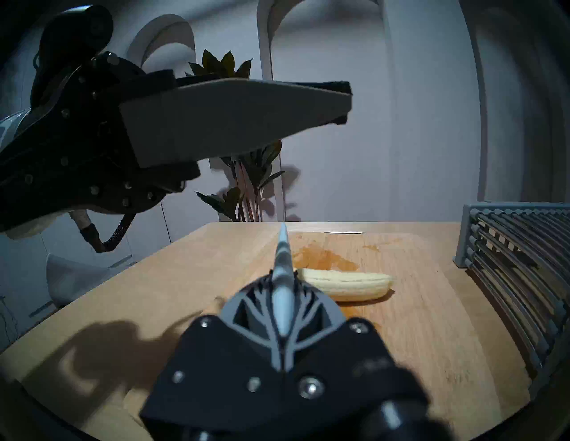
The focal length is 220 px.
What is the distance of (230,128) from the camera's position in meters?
0.07

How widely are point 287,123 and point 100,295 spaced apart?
379 mm

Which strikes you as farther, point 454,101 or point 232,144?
point 454,101

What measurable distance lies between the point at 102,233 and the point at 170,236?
650 mm

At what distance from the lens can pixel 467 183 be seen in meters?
1.15

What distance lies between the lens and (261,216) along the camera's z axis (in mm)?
1603

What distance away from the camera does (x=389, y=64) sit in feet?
4.04

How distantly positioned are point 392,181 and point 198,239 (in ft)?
4.49

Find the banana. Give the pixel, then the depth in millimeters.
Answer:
(347,285), 203 millimeters

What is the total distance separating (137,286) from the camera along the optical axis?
30.9 cm

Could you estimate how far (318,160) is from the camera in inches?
61.44

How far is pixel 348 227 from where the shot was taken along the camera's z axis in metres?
0.46

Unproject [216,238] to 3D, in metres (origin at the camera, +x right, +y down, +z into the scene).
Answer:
(-0.149, 0.040, 0.485)

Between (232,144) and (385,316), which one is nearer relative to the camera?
(232,144)

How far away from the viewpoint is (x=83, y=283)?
1.50 metres

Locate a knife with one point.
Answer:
(283,245)

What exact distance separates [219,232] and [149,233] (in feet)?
6.50

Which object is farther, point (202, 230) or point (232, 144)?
point (202, 230)

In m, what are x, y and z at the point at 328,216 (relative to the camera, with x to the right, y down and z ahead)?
(0.360, -0.032, 1.665)
